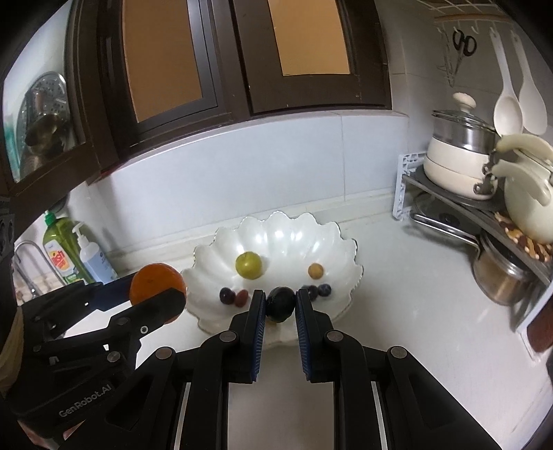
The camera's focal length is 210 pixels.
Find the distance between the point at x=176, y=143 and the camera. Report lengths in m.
0.372 metres.
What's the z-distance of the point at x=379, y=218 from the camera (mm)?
489 millimetres.
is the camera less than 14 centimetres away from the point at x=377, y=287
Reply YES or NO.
NO.
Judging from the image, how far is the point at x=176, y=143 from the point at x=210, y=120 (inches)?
4.6 inches.
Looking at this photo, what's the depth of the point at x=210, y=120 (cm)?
43.6 centimetres.
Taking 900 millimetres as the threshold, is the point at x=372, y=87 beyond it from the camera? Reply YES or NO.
NO.
